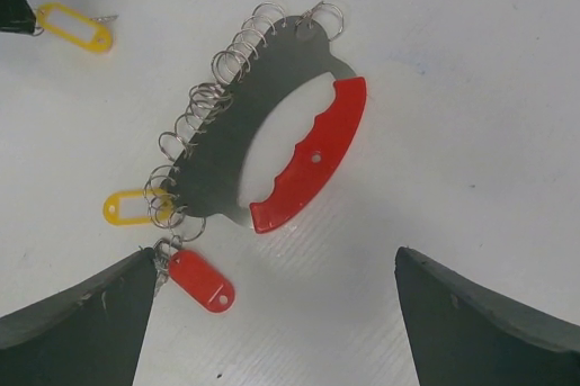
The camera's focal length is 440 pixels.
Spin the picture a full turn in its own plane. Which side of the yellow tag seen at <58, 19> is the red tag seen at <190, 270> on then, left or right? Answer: Right.
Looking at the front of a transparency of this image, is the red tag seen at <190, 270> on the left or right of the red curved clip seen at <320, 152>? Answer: Left.
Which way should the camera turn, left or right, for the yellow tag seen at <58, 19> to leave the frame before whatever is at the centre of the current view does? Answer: Right.
